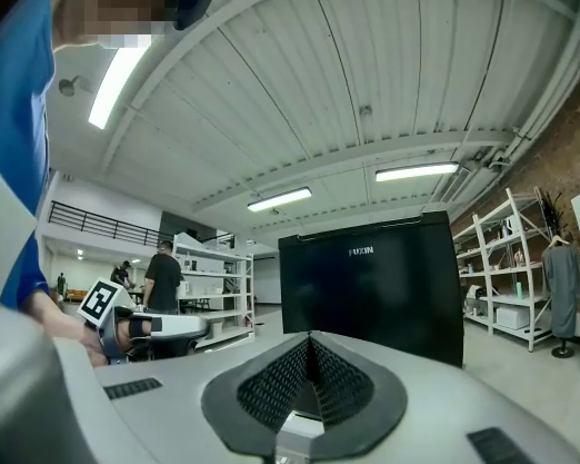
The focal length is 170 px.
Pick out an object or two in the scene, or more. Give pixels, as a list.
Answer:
- fridge [380, 292]

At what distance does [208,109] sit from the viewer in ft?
5.21

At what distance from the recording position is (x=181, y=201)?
3.34m

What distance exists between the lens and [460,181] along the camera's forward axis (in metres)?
2.10

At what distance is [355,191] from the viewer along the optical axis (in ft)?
10.56

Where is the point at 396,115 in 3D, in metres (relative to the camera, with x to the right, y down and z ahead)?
(1.186, -1.414, 1.551)

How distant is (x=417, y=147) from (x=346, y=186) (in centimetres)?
146.2

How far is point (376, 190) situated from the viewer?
315.4 centimetres

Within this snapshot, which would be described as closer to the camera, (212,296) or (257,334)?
(212,296)

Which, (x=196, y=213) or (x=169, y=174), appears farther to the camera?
(x=196, y=213)

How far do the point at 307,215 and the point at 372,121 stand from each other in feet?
9.23

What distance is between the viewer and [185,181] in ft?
9.04

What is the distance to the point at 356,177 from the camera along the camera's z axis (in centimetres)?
278.1

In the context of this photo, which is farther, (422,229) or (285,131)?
(285,131)

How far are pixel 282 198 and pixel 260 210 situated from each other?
4.414 feet

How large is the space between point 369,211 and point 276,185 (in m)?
2.27

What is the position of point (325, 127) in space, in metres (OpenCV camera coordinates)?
(0.395, -1.281, 1.869)

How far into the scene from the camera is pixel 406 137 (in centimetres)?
179.8
